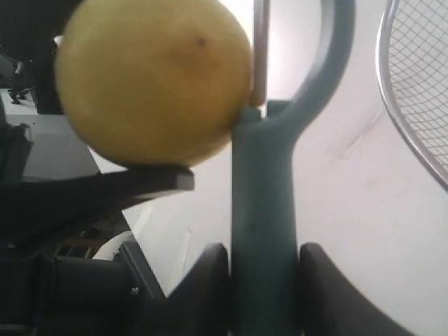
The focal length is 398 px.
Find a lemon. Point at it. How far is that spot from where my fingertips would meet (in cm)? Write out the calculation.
Where the fingertips would meet: at (263, 280), depth ≈ 12.0 cm
Lemon: at (153, 77), depth ≈ 9.8 cm
Forward = object depth − fingertip depth = 9.8 − 12.0 = -2.2 cm
Right of the fingertips ≈ -2.7 cm
Down from the fingertips ≈ -5.6 cm
Straight-line distance = √(forward² + right² + down²) = √((-2.2)² + (-2.7)² + (-5.6)²) = 6.6 cm
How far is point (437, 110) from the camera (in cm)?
27.0
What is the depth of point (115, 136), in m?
0.104
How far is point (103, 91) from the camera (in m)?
0.099
